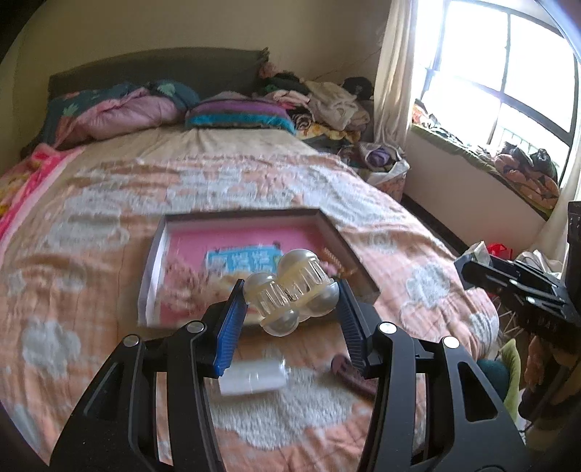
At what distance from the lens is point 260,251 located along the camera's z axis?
36.2cm

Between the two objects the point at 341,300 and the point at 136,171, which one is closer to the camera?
the point at 341,300

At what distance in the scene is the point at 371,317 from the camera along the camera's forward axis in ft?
0.274

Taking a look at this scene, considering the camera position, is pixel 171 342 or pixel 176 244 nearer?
pixel 171 342

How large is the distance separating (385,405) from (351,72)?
2522 mm

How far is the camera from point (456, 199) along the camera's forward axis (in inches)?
52.87

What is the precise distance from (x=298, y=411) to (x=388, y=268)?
0.955 feet

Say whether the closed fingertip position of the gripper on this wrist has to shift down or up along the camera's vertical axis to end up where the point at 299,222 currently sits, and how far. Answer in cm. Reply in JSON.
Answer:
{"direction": "up", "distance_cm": 5.2}

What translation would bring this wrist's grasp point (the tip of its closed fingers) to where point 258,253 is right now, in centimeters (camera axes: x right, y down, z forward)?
(-5.1, 0.1, 22.7)

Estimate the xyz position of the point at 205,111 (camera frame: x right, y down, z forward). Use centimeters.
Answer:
(-44.2, -63.0, 99.9)

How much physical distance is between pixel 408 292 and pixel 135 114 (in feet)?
4.512

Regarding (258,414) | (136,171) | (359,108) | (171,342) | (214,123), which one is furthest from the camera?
(359,108)

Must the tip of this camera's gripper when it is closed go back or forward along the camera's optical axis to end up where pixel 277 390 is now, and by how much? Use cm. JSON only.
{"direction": "forward", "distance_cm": 6.6}

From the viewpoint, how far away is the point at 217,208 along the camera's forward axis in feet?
1.480

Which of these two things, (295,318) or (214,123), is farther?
(214,123)

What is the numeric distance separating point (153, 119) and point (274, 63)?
4.718 ft

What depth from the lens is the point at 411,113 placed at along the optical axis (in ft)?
4.879

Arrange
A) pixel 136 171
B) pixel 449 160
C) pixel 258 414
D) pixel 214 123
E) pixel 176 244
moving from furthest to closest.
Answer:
pixel 449 160
pixel 214 123
pixel 136 171
pixel 176 244
pixel 258 414

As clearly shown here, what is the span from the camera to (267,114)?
1.129 metres

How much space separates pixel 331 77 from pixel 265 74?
78.8cm

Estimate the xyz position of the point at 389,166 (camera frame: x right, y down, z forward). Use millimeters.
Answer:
(724, -470, 1465)

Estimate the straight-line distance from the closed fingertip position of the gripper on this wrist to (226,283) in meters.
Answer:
0.156

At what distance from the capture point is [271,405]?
18.1 centimetres

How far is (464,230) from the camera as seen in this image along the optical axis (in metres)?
1.320

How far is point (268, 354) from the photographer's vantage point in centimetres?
22.8

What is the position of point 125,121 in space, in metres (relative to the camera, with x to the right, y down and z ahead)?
(-0.874, -0.583, 0.840)

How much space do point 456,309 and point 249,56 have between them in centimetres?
225.2
